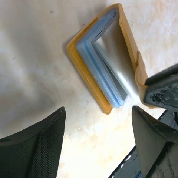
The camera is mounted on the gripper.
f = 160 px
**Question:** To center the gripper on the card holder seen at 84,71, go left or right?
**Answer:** left

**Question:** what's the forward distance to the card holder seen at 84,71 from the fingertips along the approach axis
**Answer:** 3.9 cm

